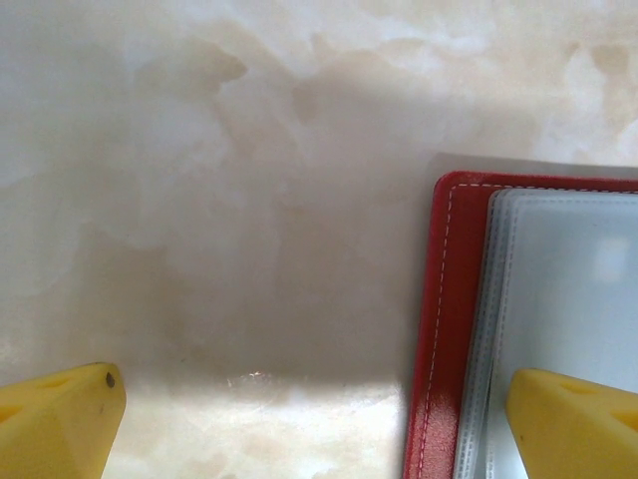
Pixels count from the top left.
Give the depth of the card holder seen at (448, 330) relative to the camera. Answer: It's about 10.0 centimeters away.
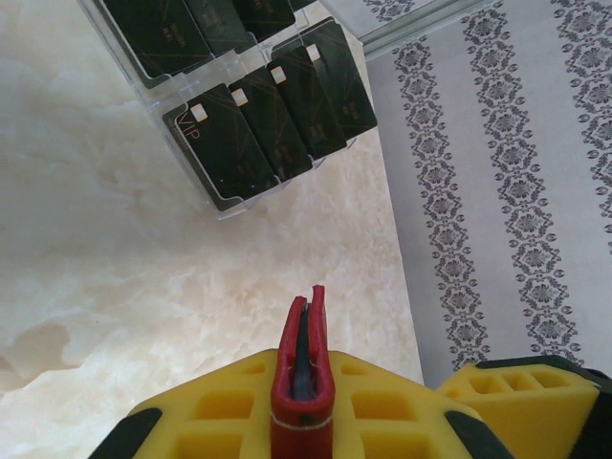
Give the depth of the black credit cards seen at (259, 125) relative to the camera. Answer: It's about 28.9 centimeters away.
